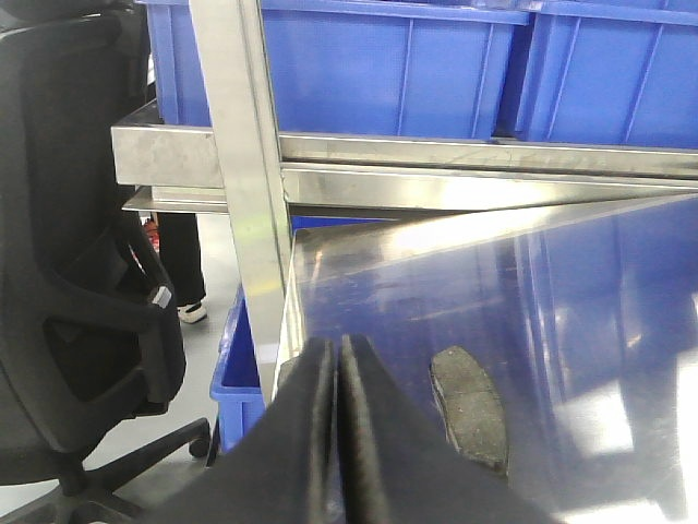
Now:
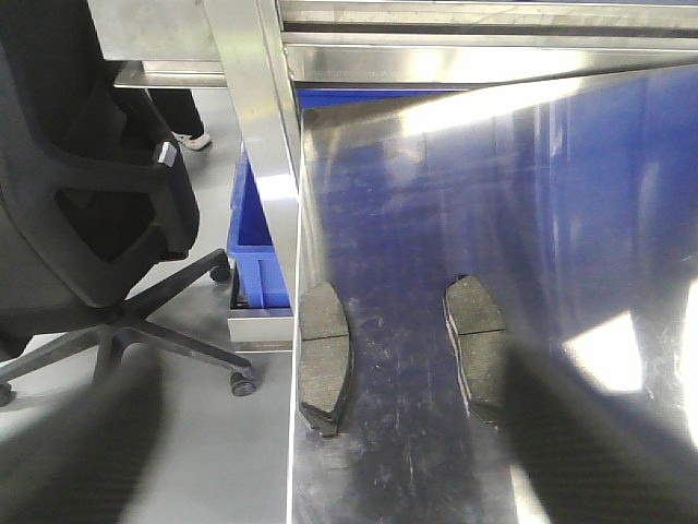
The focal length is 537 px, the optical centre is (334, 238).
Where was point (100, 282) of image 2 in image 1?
[71, 423]
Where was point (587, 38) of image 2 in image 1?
[553, 175]
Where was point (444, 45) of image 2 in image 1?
[426, 174]
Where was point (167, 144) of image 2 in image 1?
[163, 288]
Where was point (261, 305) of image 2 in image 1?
hidden
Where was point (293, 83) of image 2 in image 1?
[288, 205]
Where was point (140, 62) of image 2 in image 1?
[149, 189]
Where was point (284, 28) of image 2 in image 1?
[282, 160]
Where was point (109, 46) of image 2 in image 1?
[123, 171]
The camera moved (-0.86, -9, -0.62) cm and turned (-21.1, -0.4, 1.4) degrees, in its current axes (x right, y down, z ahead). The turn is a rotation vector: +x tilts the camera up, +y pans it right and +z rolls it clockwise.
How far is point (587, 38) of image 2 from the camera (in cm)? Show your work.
In image 1: (553, 175)
Lens distortion: small
With the camera's turn undone = (553, 175) rotated by (21.1, 0.4, -1.4) degrees = (581, -52)
Parallax in y = -52 - 38 = -90 px
Pixels from centre = -52 - 238 = -290 px
Depth = (focal length * move down - pixels from centre * move ahead) / parallax = (537 * (-9) - (-290) * (-0.62)) / (-90) = (-4833 - 179.8) / (-90) = -5012.8 / (-90) = 55.7 cm
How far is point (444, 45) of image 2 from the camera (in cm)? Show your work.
In image 1: (426, 174)
Lens distortion: small
With the camera's turn undone = (426, 174) rotated by (21.1, 0.4, -1.4) degrees = (437, -49)
Parallax in y = -49 - 45 = -94 px
Pixels from centre = -49 - 238 = -287 px
Depth = (focal length * move down - pixels from centre * move ahead) / parallax = (537 * (-9) - (-287) * (-0.62)) / (-94) = (-4833 - 177.94) / (-94) = -5010.94 / (-94) = 53.3 cm
